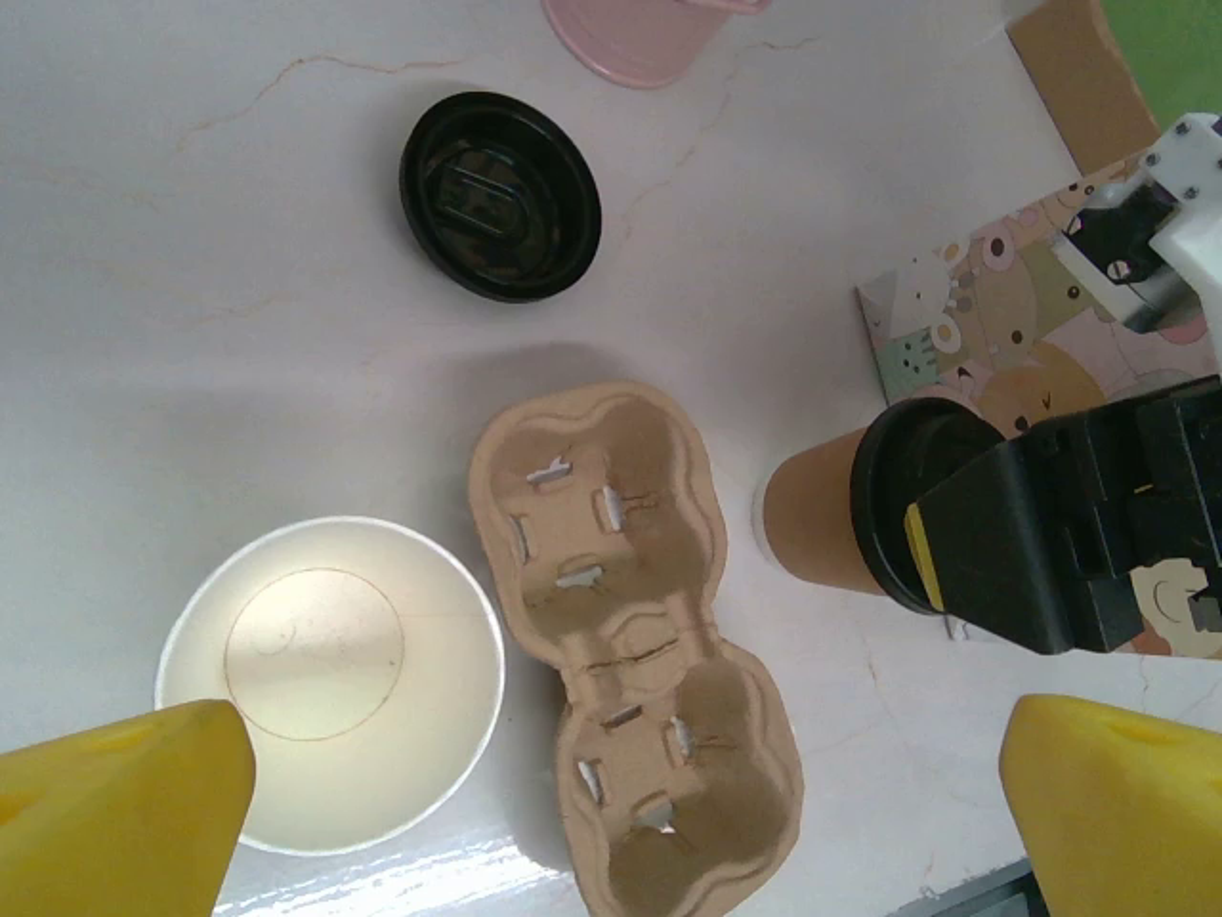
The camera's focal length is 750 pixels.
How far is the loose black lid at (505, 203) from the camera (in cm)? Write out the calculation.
Real span ≈ 8.9 cm
Edge pixels: (420, 118), (579, 277)
Apparent span = sqrt((579 - 420)^2 + (277 - 118)^2) = 225 px
Depth = focal length * real span / apparent span = 750 * 8.9 / 225 = 29.7 cm
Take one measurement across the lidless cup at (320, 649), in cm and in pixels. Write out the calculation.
Real span ≈ 8.6 cm
Edge pixels: (251, 542), (427, 815)
Apparent span = sqrt((427 - 251)^2 + (815 - 542)^2) = 325 px
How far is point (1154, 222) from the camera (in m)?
0.200
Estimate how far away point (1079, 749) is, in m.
0.079
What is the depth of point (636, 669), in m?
0.284
